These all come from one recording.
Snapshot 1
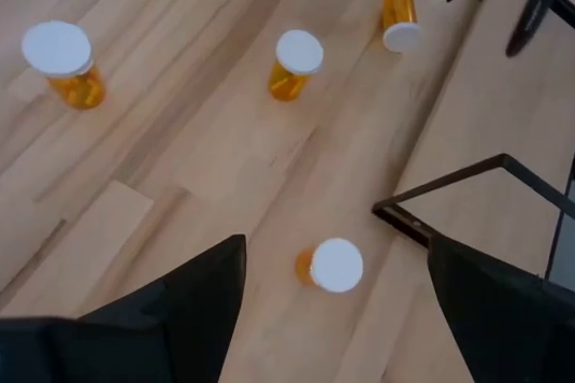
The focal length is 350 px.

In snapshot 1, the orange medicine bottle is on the right.
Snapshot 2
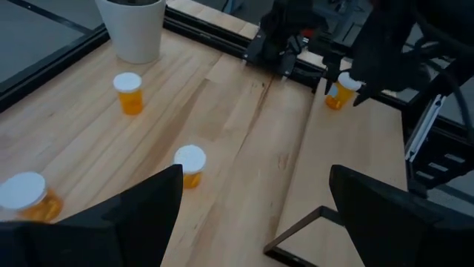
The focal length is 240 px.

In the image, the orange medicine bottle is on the right.
